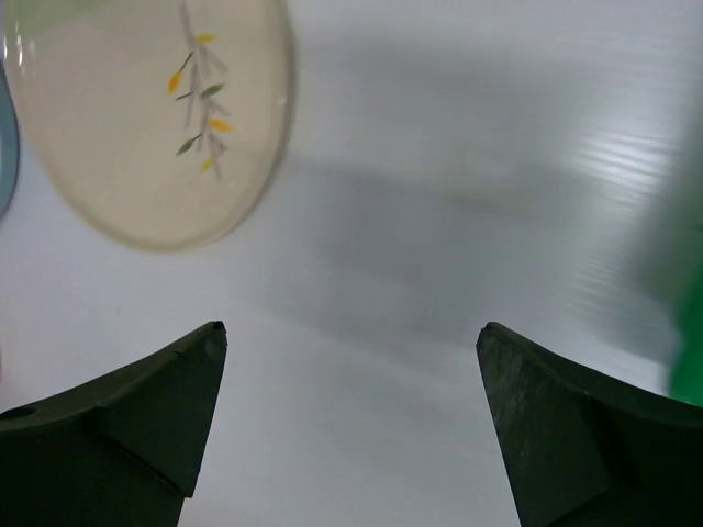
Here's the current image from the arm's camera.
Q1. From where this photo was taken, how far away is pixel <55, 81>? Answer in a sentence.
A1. It's 279mm away.

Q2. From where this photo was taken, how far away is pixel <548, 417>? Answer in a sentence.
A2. It's 96mm away.

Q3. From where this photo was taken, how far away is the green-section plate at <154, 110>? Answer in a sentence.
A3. It's 256mm away.

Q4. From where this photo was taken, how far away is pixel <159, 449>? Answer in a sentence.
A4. It's 98mm away.

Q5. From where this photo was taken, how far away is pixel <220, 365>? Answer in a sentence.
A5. It's 143mm away.

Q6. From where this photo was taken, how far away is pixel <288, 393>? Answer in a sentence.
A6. It's 278mm away.

